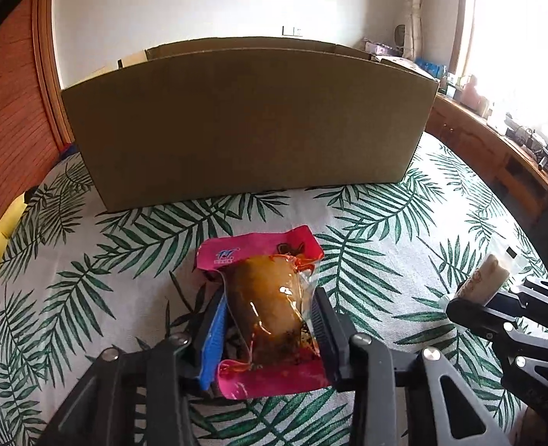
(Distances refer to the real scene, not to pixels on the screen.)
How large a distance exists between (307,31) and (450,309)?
2076mm

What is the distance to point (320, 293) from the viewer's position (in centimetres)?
11.0

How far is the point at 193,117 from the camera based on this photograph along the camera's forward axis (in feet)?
0.466

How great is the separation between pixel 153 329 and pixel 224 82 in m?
0.157

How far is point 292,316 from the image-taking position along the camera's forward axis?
0.325 feet

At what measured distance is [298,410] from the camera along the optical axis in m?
0.095

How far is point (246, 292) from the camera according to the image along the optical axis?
105 mm

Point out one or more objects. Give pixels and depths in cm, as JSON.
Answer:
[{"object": "brown cardboard box", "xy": [247, 126], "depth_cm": 15.7}, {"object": "pink snack packet", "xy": [265, 304], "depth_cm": 10.0}]

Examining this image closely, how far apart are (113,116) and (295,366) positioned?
0.596ft

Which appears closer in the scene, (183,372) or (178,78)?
(183,372)

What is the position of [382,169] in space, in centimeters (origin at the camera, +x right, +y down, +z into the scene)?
(10.8, -5.4, 21.6)

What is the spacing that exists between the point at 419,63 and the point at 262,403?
2.112 meters

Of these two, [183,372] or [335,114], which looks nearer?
[183,372]

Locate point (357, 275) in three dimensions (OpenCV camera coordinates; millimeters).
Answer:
(58, 36, 156)

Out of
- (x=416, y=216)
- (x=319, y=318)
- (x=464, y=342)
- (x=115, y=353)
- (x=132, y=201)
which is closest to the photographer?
(x=115, y=353)

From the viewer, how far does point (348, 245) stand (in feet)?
0.571

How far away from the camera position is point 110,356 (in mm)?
59

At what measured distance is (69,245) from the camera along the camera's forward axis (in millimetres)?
154
